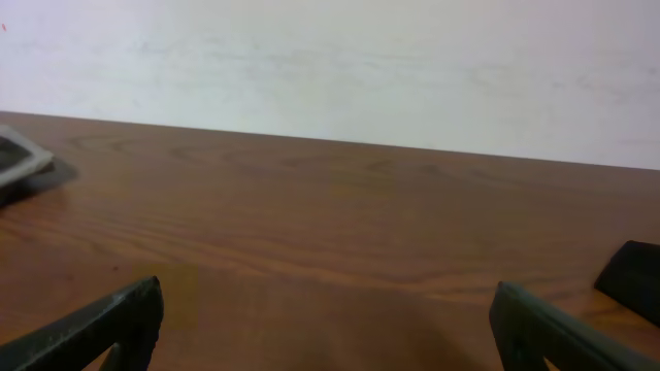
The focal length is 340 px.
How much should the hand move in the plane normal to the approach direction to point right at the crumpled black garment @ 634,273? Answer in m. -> 0.281 metres right, 0.130 metres down.
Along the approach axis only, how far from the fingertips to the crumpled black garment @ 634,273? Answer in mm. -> Approx. 173 millimetres.
